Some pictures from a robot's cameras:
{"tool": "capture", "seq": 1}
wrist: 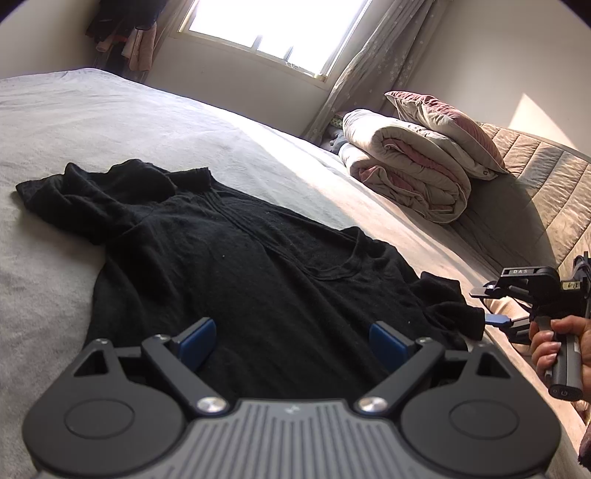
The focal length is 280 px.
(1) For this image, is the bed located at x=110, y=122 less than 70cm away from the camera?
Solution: yes
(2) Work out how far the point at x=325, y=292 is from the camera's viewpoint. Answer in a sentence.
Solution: It's roughly 22.9cm from the lens.
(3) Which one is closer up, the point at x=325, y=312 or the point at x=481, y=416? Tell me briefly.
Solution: Going with the point at x=481, y=416.
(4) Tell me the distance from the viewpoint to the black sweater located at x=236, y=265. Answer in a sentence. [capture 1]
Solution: The depth is 20.3cm.
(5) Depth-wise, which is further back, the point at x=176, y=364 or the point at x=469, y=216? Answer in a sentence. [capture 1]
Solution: The point at x=469, y=216, it's more distant.
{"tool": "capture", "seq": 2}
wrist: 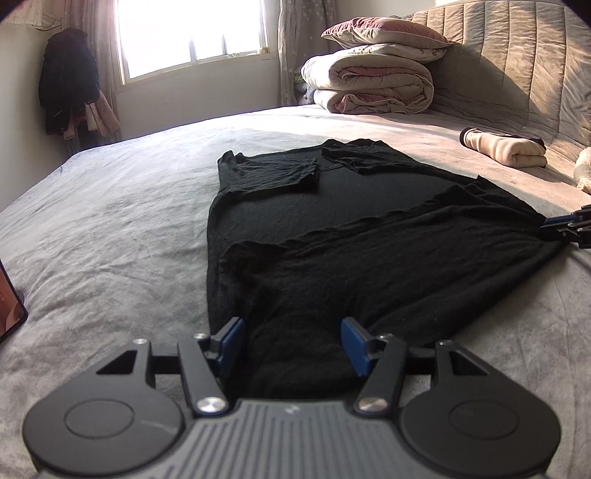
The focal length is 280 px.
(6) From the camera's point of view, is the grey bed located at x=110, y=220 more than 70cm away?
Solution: no
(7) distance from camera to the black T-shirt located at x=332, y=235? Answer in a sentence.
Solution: I'd estimate 23.0cm.
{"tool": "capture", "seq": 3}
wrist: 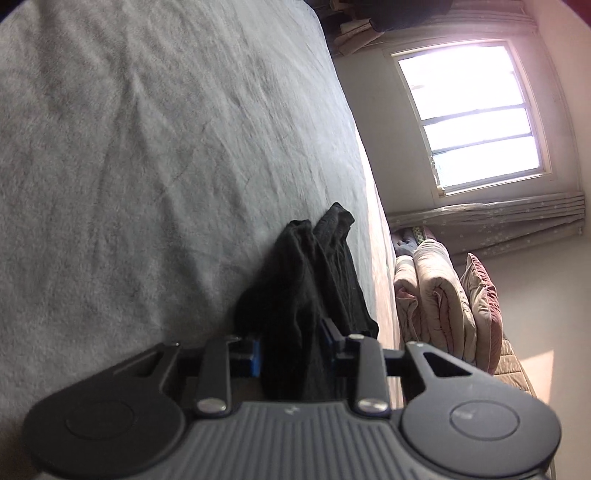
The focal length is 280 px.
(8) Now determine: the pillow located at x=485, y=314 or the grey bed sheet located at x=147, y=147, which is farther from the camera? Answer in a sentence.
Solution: The pillow is the more distant one.
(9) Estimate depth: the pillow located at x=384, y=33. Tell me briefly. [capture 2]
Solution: Around 80.1cm.
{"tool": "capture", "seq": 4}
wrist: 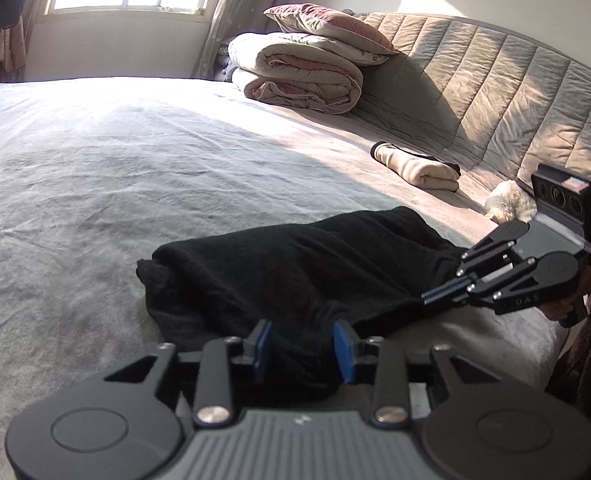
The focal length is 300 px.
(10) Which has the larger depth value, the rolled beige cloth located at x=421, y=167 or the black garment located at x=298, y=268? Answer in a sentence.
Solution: The rolled beige cloth is the farther one.
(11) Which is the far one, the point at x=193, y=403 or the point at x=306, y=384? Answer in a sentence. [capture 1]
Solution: The farther one is the point at x=306, y=384.
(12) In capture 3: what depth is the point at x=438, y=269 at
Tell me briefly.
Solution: 100.2cm or so.
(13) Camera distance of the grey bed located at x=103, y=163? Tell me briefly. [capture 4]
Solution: 34.9cm from the camera.
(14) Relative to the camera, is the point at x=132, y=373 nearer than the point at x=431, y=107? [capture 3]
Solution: yes
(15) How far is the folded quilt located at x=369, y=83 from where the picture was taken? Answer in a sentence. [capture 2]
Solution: The folded quilt located at x=369, y=83 sits about 92.9cm away.
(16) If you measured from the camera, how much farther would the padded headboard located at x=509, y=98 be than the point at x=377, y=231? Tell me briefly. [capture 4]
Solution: About 45.9cm.
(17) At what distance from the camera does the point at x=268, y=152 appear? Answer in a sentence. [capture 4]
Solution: Its depth is about 55.1cm.
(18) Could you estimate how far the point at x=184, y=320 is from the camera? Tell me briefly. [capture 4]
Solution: 16.8cm.
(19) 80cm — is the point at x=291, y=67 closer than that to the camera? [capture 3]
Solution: yes
